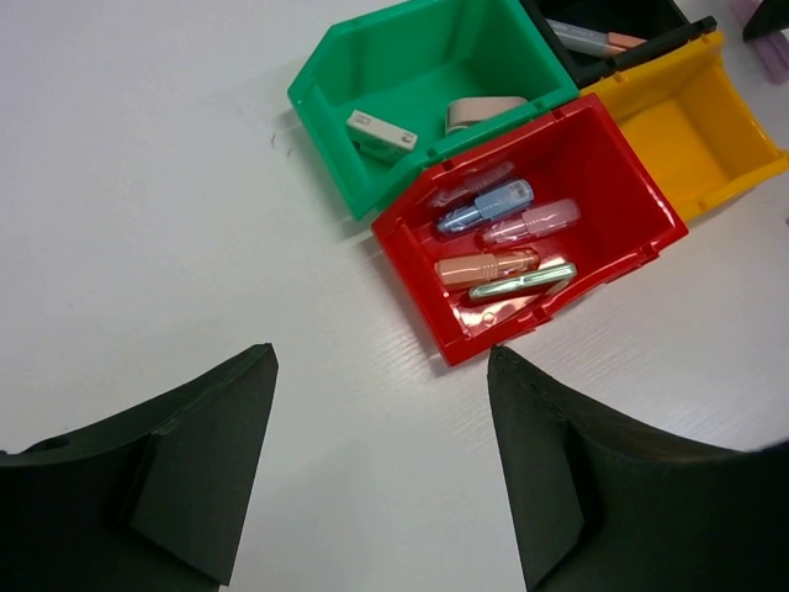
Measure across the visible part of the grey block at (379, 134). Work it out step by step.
Actual span: about 2.9 cm
Endpoints: (371, 155), (385, 122)
Apparent span = sqrt((385 - 371)^2 + (155 - 122)^2) = 36 px
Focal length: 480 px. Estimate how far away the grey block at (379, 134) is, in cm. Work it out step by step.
Distance = focal length * actual span / apparent span = 480 * 2.9 / 36 = 38.7 cm
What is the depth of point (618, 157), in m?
0.335
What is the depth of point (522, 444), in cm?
10.9
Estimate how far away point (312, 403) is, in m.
0.347
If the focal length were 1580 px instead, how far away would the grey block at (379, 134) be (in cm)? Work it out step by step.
Distance = focal length * actual span / apparent span = 1580 * 2.9 / 36 = 127.3 cm
